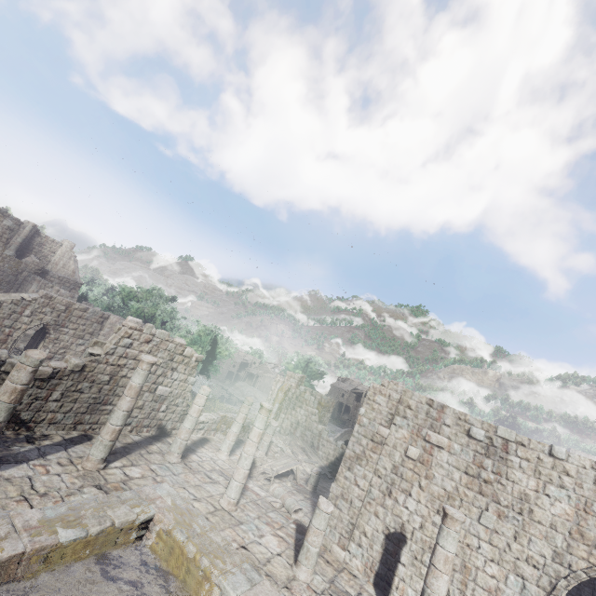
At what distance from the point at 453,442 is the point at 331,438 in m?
13.1

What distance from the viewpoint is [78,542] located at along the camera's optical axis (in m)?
7.03

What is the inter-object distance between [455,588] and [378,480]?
3.60 m

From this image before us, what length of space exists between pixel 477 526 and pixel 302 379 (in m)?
16.8

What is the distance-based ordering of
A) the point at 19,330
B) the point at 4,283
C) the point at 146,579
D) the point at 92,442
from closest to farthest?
1. the point at 146,579
2. the point at 92,442
3. the point at 19,330
4. the point at 4,283

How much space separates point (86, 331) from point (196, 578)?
67.4ft

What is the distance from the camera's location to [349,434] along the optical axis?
46.2m

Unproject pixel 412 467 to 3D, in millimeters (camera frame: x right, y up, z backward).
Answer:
(4381, -6492, -11445)

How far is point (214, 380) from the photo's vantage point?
260ft

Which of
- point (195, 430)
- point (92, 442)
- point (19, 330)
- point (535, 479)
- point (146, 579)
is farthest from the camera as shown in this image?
point (19, 330)

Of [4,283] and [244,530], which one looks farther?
[4,283]

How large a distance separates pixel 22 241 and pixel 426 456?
52647 mm

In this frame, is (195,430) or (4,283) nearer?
(195,430)

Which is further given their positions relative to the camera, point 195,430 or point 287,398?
point 287,398

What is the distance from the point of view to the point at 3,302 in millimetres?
18234

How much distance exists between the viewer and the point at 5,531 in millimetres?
6367

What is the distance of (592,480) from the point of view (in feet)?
30.5

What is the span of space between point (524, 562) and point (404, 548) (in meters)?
3.58

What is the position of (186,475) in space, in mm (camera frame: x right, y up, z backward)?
(-4624, -7372, -12383)

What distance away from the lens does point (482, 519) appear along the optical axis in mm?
9992

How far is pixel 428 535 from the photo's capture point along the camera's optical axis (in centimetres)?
1047

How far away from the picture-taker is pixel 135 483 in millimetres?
10297

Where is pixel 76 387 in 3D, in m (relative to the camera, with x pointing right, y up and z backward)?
(-8.65, -3.52, -11.66)
